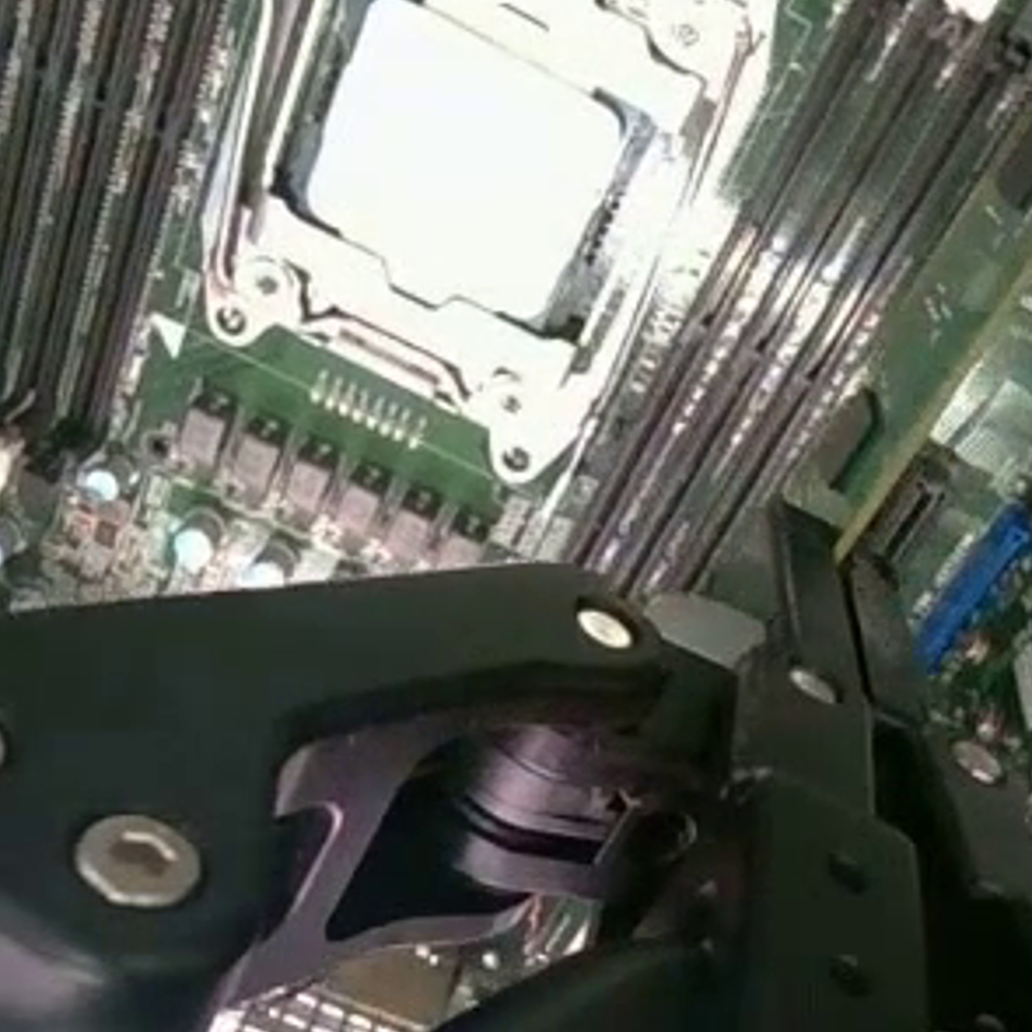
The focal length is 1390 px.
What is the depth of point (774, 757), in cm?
11.2
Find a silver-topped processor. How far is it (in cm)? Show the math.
Location: (477, 152)
Opposite edges: (330, 104), (578, 234)
Span in pixels = √((578 − 330)² + (234 − 104)²) = 280 px
Physical span ≈ 4.3 cm
Distance = focal length × physical span / span in pixels = 1390 × 4.3 / 280 = 21.3 cm
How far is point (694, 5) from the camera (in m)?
0.209
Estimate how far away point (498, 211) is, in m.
0.225
